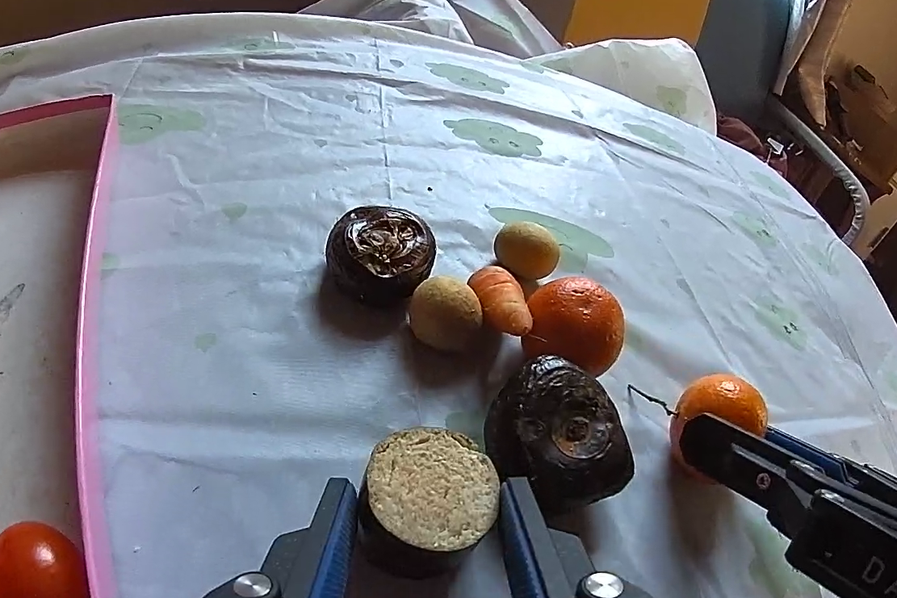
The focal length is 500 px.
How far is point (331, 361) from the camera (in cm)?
16.6
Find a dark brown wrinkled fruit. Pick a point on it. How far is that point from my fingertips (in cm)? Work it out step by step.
Where the fingertips would meet: pixel (425, 488), depth ≈ 13.1 cm
Dark brown wrinkled fruit: pixel (555, 431), depth ≈ 14.1 cm
Ahead = object depth − fingertip depth = 14.1 − 13.1 = 1.0 cm
Right of the fingertips ≈ 3.8 cm
Down from the fingertips ≈ -1.4 cm
Straight-line distance = √(ahead² + right² + down²) = √(1.0² + 3.8² + (-1.4)²) = 4.2 cm
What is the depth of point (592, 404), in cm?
14.7
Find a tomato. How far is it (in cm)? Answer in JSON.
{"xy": [35, 580], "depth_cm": 7.5}
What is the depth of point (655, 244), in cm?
27.2
